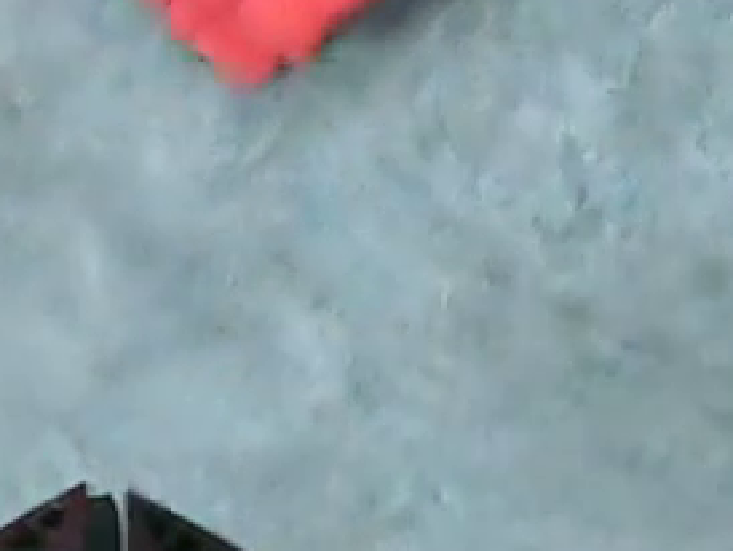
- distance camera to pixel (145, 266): 8 inches.
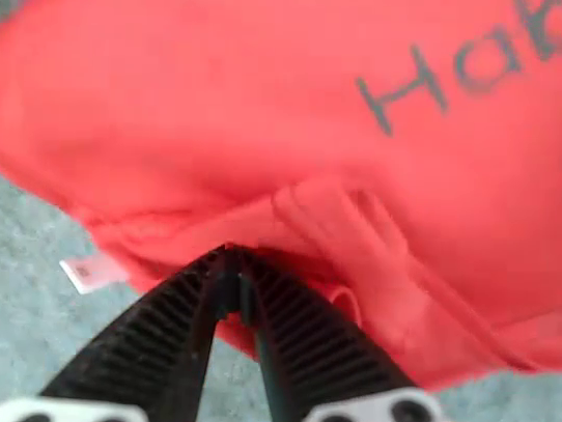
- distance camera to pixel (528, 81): 5 inches.
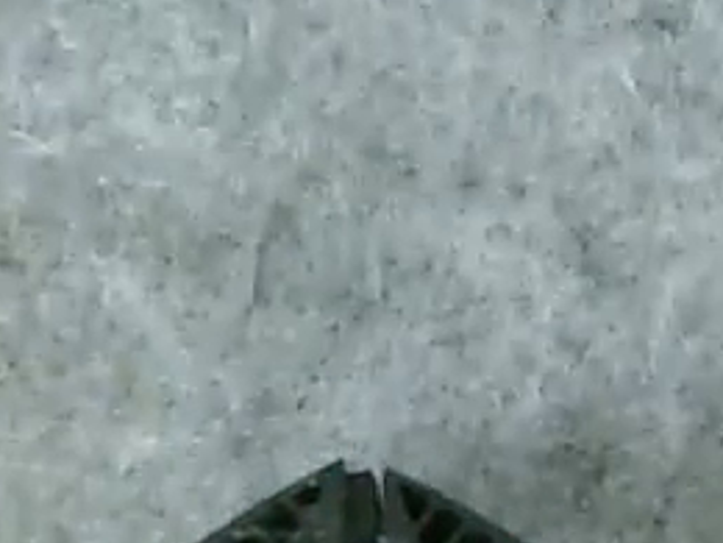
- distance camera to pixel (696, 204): 5 inches.
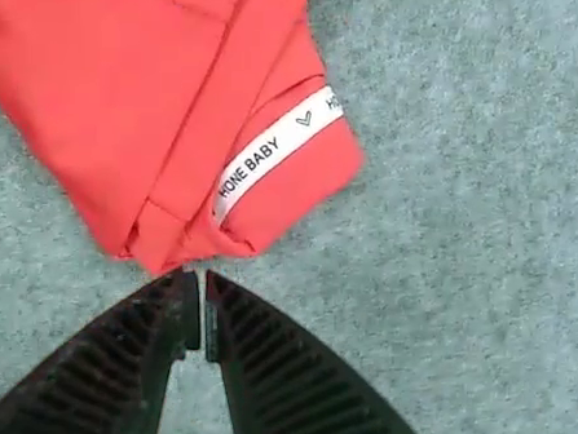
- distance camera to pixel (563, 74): 10 inches.
